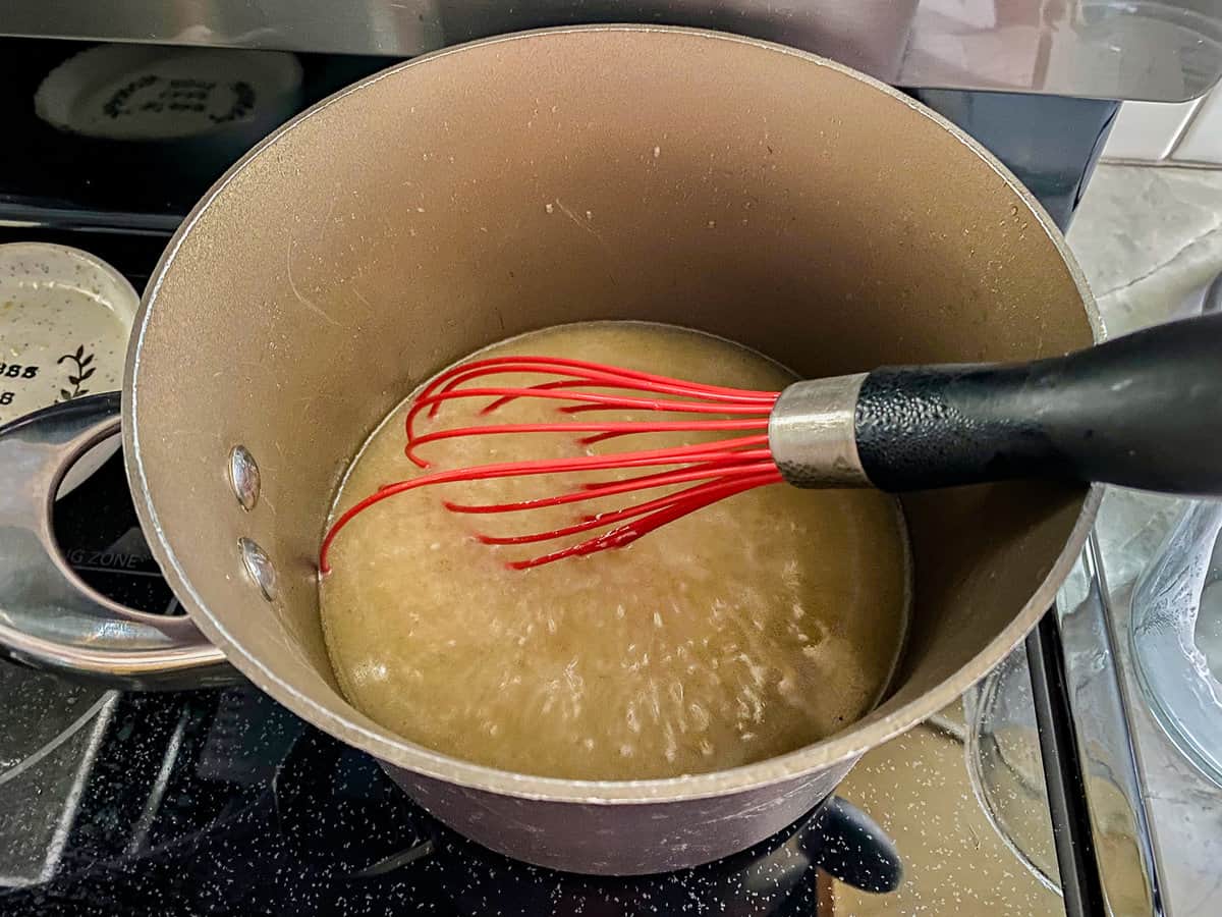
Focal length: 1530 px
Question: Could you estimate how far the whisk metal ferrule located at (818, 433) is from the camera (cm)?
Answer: Depth: 33.8 centimeters.

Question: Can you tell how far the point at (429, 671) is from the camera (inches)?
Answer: 16.3 inches, roughly.

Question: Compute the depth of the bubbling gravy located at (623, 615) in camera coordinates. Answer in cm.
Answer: That's 41.7 centimeters.

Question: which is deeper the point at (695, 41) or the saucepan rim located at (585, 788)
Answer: Farther: the point at (695, 41)

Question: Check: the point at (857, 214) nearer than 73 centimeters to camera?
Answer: yes

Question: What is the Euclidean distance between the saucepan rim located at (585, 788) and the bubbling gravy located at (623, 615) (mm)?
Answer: Just about 125 millimeters.

